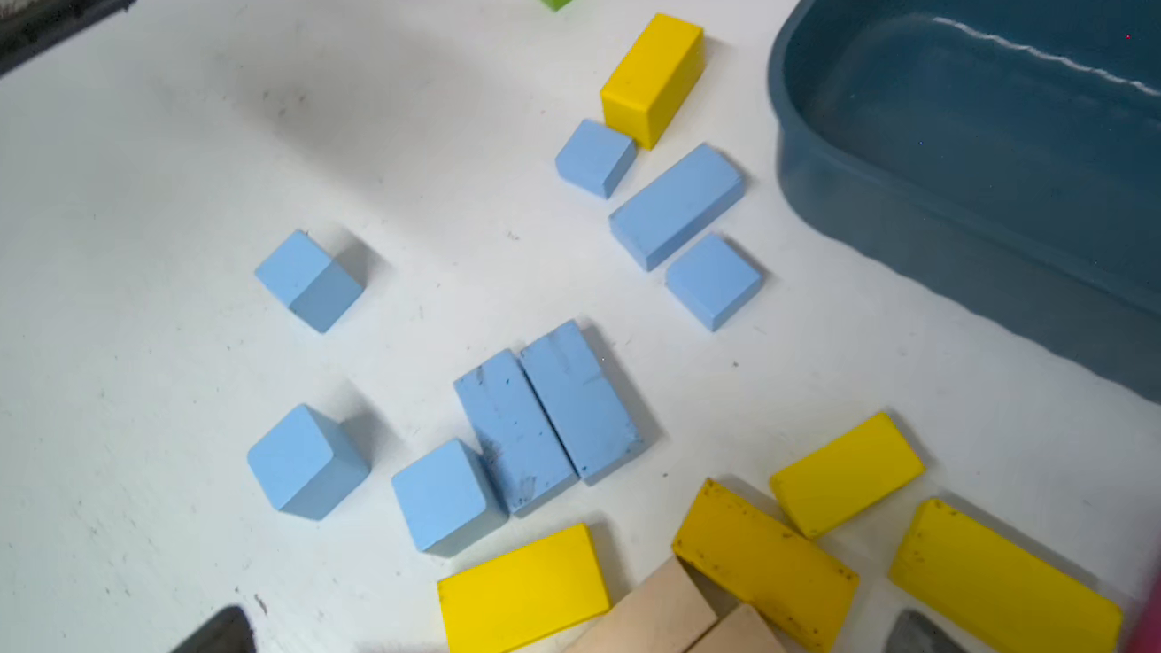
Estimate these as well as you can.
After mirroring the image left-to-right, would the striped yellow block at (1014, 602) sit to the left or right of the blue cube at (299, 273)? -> Left.
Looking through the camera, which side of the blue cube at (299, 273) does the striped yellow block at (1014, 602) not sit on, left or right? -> Left.
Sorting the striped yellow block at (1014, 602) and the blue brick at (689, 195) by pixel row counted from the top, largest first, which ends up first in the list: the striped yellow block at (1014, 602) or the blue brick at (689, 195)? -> The striped yellow block.
